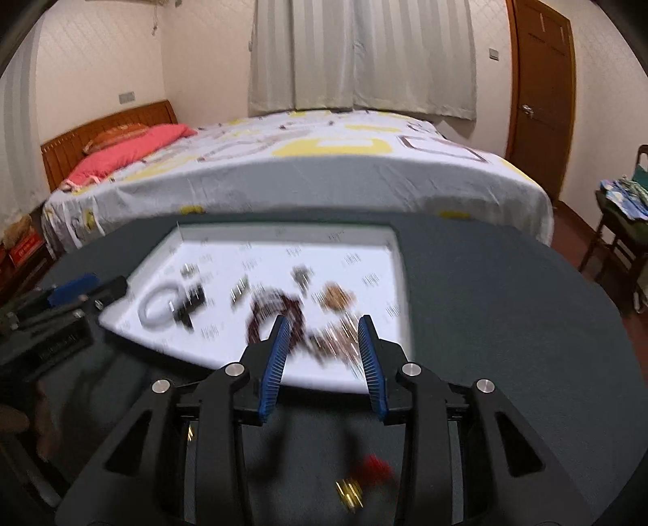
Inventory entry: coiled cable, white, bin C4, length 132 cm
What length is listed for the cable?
132 cm

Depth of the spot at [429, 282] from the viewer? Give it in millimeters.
276

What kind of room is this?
It looks like a bedroom, with a large bed behind the table.

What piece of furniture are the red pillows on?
Bed

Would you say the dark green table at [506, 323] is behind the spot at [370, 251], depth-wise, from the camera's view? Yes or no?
no

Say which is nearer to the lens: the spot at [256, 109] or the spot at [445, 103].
spot at [445, 103]

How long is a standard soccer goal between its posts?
A standard full-size soccer goal is 7.32 metres (8 yards) wide between the posts.

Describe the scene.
A white tray holding small jewellery-like items and a coiled cable sits on a dark table, with black gripper fingers with blue pads in the foreground. Behind it is a bed with a patterned white, grey and yellow cover and red pillows. There are also pale curtains, a brown wooden door and a chair at the right.

